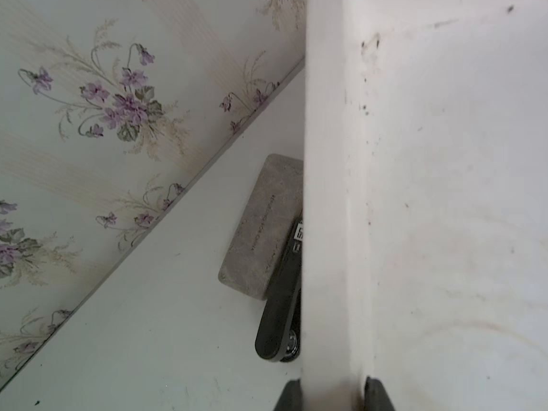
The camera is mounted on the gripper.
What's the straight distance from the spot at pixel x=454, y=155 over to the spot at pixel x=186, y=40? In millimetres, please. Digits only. 370
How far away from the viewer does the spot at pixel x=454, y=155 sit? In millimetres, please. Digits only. 115
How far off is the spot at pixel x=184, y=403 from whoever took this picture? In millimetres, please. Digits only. 402
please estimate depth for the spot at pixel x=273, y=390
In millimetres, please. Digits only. 362
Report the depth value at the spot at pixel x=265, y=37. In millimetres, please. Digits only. 454
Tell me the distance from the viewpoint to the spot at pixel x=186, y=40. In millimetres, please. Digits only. 405
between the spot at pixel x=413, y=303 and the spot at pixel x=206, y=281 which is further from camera spot at pixel x=206, y=281
